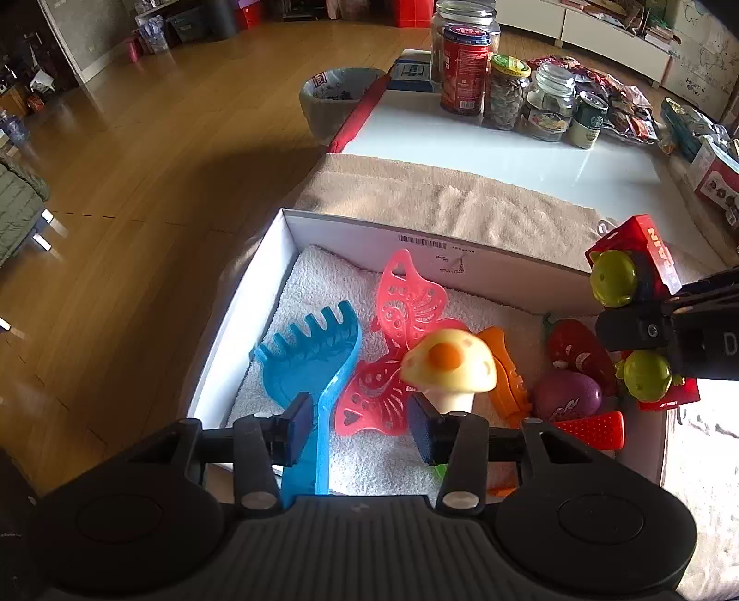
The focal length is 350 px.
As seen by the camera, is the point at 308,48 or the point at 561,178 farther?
the point at 308,48

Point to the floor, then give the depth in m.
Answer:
(139, 185), 0.976 m

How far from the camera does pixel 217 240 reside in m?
0.803

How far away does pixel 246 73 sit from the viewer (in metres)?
1.263

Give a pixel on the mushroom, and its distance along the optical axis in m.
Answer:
(448, 361), 0.202 m

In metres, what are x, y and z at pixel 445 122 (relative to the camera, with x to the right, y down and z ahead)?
(0.147, -0.328, 0.492)

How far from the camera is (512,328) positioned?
28.5 cm

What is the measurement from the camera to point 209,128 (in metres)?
1.063

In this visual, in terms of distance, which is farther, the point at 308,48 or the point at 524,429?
the point at 308,48

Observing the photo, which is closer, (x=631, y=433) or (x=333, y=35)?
(x=631, y=433)

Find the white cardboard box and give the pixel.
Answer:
(462, 252)

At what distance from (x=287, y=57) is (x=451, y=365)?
5.775 feet

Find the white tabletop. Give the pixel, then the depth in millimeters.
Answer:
(508, 153), 450 millimeters

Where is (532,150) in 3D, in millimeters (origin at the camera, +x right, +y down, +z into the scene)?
(280, -270, 450)

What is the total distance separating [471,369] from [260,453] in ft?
0.509

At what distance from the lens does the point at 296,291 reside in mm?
299

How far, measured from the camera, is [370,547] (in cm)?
5.0

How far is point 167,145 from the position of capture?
106.0 cm

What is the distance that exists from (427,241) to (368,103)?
1.397 feet

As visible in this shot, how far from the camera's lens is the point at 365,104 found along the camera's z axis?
1.721 ft

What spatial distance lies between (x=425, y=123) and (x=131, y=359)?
802 millimetres
